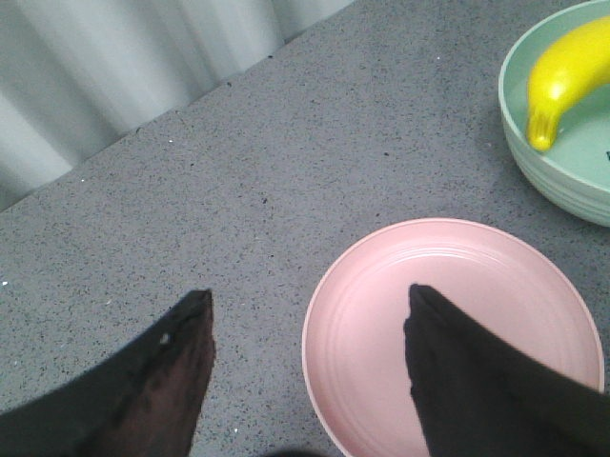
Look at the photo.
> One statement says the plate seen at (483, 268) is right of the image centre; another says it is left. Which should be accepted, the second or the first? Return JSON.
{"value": "the first"}
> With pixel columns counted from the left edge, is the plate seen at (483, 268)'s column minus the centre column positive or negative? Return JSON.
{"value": "positive"}
